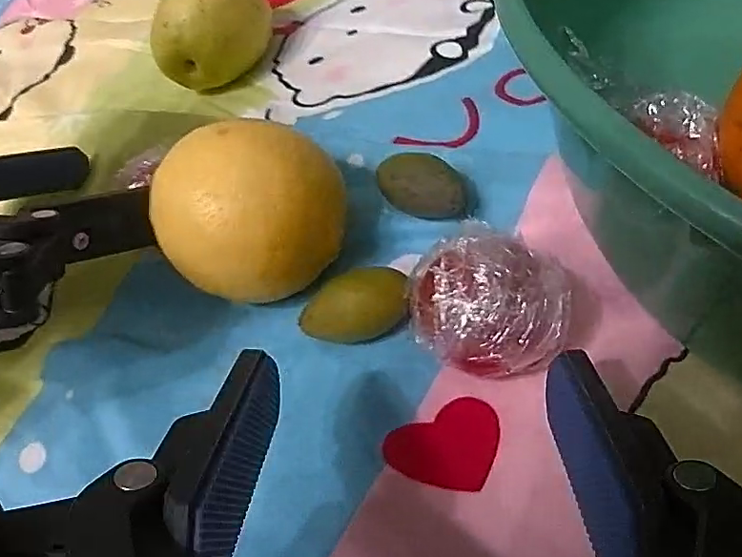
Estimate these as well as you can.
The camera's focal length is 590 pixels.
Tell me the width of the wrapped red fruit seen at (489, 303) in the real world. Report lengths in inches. 1.5 in
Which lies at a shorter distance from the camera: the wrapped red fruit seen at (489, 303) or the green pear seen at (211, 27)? the wrapped red fruit
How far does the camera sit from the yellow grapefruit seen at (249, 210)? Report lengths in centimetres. 14.5 cm
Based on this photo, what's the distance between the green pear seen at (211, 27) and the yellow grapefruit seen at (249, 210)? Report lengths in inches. 4.9 in
